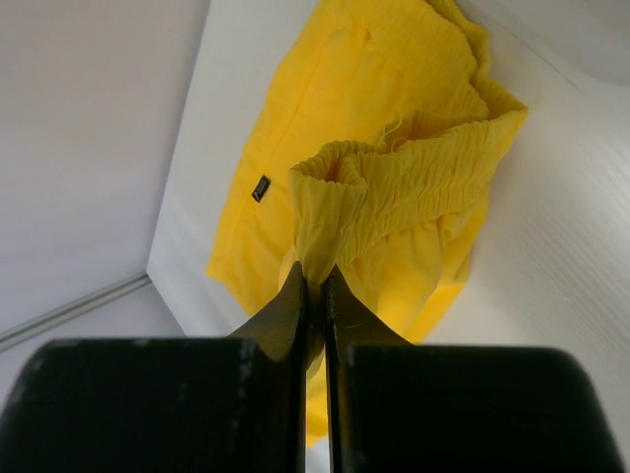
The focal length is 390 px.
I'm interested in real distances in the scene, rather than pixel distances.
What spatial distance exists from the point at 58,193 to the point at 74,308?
39.1cm

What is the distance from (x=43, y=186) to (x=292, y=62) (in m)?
0.36

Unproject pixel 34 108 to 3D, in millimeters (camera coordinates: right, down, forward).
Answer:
(-297, -112, 386)

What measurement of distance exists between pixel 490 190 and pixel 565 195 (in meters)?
0.05

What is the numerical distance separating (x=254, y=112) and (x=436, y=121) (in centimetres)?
26.4

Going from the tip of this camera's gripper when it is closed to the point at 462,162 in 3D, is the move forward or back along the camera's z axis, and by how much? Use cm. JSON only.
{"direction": "forward", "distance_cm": 9.0}

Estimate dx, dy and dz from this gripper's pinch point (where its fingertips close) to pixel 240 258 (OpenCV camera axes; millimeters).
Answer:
(-116, 35, 384)

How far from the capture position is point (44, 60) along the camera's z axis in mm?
357

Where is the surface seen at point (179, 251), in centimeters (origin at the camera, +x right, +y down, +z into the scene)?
(-27.9, 5.9, 73.1)

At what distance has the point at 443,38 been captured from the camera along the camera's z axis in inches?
10.69

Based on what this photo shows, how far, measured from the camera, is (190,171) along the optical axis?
60.9 cm

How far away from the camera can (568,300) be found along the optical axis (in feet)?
0.95

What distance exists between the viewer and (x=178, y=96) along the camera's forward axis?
508 millimetres

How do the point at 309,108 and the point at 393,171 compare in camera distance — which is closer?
the point at 393,171

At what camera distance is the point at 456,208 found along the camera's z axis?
257mm

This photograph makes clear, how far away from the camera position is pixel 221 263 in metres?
0.58

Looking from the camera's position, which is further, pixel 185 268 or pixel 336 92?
pixel 185 268

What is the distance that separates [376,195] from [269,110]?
0.844 ft

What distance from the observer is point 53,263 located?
60.6cm

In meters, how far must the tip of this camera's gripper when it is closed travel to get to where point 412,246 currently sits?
0.12

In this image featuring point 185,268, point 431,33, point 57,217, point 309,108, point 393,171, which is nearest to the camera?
point 393,171

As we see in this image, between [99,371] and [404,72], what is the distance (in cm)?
30.6

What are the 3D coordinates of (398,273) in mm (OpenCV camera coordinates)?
(48, 34, 256)

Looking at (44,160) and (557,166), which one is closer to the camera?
(557,166)

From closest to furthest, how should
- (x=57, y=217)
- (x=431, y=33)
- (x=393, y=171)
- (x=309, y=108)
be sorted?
(x=393, y=171), (x=431, y=33), (x=309, y=108), (x=57, y=217)

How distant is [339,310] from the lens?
3.96 inches

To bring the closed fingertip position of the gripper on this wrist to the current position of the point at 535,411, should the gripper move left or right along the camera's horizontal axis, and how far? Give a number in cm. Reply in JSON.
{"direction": "right", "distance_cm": 1.8}
